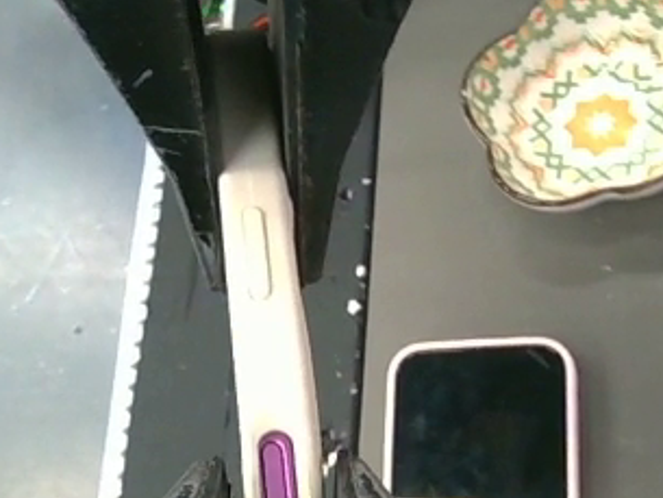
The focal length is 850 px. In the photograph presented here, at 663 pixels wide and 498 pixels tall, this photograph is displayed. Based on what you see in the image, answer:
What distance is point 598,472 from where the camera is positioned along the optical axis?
319 millimetres

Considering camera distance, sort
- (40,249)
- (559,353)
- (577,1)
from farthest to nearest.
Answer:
(40,249), (577,1), (559,353)

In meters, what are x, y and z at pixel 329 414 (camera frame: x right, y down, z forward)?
(-0.001, 0.073, 0.369)

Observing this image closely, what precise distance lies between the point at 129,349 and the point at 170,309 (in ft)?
0.095

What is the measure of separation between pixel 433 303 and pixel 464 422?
5.8 centimetres

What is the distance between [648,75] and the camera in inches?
14.15

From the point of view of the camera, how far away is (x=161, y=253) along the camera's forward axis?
431 mm

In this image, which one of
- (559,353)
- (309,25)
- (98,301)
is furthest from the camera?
(98,301)

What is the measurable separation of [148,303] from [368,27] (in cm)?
31.6

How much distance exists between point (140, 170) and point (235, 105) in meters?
0.312

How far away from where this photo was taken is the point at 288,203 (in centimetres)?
14.9

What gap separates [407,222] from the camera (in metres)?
0.390

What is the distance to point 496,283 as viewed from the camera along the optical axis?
1.192ft

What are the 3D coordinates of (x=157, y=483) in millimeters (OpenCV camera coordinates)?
(-81, 109, 384)

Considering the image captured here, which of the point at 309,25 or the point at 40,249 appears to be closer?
the point at 309,25

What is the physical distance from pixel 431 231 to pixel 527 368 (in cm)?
8.0

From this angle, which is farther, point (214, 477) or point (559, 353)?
point (559, 353)

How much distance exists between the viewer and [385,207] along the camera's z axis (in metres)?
0.397

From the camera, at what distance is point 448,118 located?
15.84 inches

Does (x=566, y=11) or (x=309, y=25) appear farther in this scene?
(x=566, y=11)

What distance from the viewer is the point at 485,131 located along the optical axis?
0.359 metres

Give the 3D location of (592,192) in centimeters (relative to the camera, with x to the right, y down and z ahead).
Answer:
(9.7, -2.0, 32.6)

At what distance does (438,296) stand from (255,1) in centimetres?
19.9
